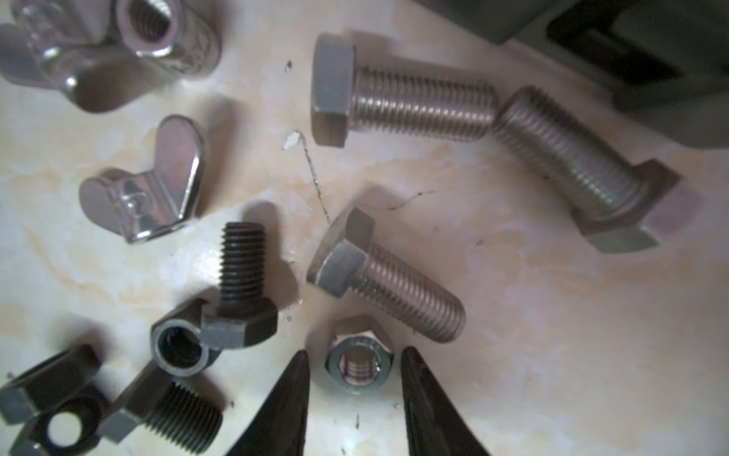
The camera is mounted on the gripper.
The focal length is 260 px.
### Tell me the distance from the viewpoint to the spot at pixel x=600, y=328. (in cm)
9.6 centimeters.

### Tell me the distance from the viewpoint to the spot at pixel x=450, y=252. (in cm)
9.1 centimeters.

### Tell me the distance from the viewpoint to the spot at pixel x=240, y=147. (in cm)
8.5 centimeters.

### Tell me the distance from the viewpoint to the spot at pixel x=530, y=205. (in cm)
8.8 centimeters.

